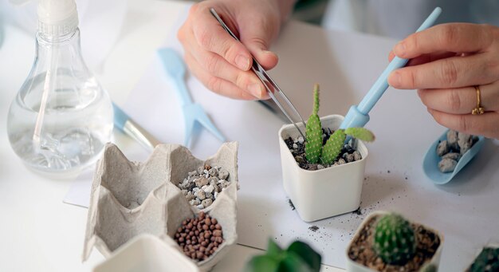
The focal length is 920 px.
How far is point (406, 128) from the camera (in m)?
0.818
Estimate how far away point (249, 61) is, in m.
0.770
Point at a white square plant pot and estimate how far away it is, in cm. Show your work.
Location: (322, 181)
Edges: (283, 126), (345, 212)
Span in the image = sqrt((345 - 283)^2 + (212 - 126)^2) = 106 px
Actual span ≈ 8.3 cm
Depth = focal length * actual span / span in the image = 920 * 8.3 / 106 = 72.0 cm
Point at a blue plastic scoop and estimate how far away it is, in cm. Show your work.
Location: (381, 85)
Edges: (347, 127), (438, 7)
Span in the image = sqrt((438 - 347)^2 + (127 - 7)^2) = 151 px
Actual span ≈ 11.8 cm
Depth = focal length * actual span / span in the image = 920 * 11.8 / 151 = 71.9 cm
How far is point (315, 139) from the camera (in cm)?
71.0
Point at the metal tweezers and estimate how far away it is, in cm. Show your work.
Location: (265, 80)
Edges: (211, 8), (304, 137)
Span in the image = sqrt((304 - 211)^2 + (137 - 8)^2) = 159 px
Actual span ≈ 13.4 cm
Depth = focal length * actual span / span in the image = 920 * 13.4 / 159 = 77.5 cm
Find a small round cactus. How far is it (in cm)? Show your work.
Location: (394, 239)
Edges: (388, 214), (400, 264)
Span in the image = sqrt((400 - 388)^2 + (264 - 214)^2) = 51 px
Actual span ≈ 3.4 cm
Depth = focal length * actual span / span in the image = 920 * 3.4 / 51 = 61.3 cm
